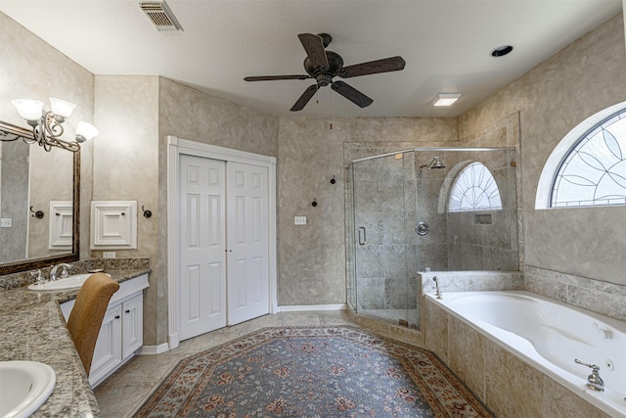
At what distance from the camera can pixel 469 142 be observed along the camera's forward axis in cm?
365

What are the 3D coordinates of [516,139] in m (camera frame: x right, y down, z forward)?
(2.07, -0.70, 2.76)

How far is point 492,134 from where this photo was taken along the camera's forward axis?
3150 millimetres

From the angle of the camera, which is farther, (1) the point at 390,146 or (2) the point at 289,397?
(1) the point at 390,146

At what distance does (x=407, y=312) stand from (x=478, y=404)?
4.01 feet

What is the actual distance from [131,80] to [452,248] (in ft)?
12.5

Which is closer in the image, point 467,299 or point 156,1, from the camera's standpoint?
point 156,1

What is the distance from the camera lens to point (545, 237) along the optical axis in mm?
2436

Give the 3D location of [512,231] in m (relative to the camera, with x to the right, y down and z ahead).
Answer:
(2.05, 0.23, 2.80)

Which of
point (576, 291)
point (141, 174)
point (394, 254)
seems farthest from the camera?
point (394, 254)

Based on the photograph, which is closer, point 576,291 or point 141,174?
point 576,291

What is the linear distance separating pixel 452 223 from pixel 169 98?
339 cm

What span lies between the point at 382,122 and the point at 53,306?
3.81 metres

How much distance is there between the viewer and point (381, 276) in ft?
11.6

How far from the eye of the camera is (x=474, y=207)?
3.18m

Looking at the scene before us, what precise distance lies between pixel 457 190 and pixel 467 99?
3.64ft

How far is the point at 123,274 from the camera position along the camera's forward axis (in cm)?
234

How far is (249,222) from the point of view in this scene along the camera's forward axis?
3469 millimetres

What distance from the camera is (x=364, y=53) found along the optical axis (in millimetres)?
2350

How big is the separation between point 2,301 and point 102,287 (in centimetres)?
86

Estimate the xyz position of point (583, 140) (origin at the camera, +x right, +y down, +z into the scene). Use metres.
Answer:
(2.20, -0.56, 2.22)

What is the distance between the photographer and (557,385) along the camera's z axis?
4.31 ft

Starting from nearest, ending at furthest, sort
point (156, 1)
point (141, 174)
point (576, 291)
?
point (156, 1) → point (576, 291) → point (141, 174)
